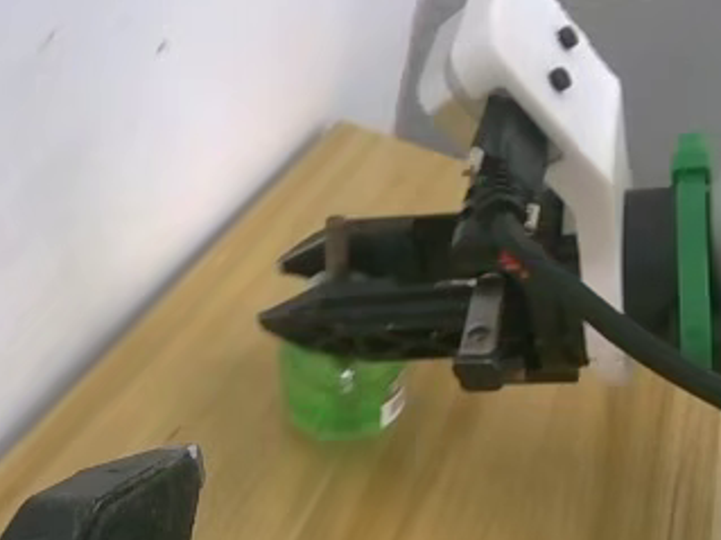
The camera is separated from the liquid bottle by 31.3 cm.
Physically, the liquid bottle is about 4.4 cm in length.
